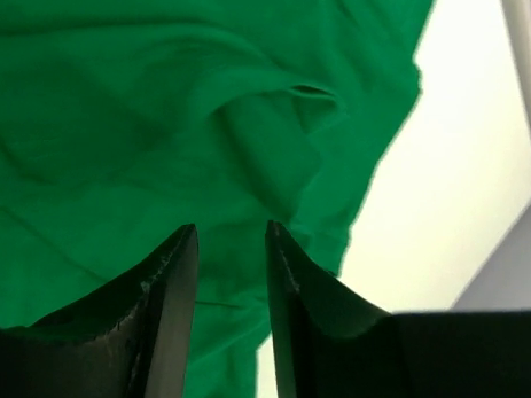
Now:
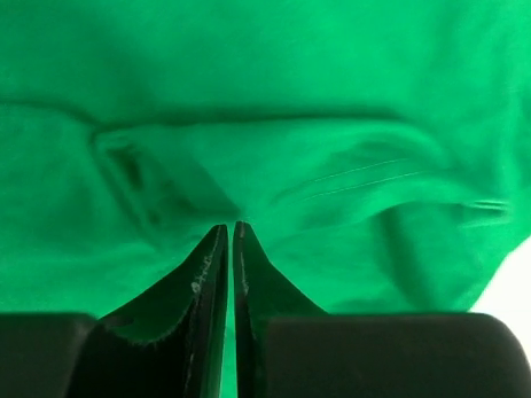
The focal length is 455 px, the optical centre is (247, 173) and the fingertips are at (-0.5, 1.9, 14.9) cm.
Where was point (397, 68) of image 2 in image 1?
out of view
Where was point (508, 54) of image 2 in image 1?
out of view
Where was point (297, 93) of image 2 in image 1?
[86, 3]
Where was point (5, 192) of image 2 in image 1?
out of view
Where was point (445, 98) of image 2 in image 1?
[251, 0]
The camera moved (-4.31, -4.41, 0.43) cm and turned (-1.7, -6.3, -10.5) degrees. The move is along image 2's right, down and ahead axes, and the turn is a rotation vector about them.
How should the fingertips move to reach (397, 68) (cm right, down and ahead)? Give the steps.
In image 1: out of view, so can't triangulate
Depth ≈ 16.6 cm
Right of the camera = (x - centre x) * depth / focal length = (397 - 247) * 16.6 / 455 = 5.5 cm
Down from the camera = (y - centre y) * depth / focal length = (68 - 173) * 16.6 / 455 = -3.8 cm
Offset = (right, down, depth) - fingertips = (5.5, -3.8, 16.6) - (-0.5, 1.9, 14.9) = (6.0, -5.7, 1.7) cm
If I closed now, would that point be between the fingertips? no
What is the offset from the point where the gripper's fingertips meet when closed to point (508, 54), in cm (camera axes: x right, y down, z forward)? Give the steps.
In image 1: out of view, so can't triangulate
Depth ≈ 18.0 cm
Right of the camera ≈ 10.5 cm
Down from the camera ≈ -4.8 cm
Offset = (right, down, depth) - fingertips = (10.5, -4.8, 18.0) - (-0.5, 1.9, 14.9) = (11.0, -6.7, 3.1) cm
If I closed now, would that point be between the fingertips? no
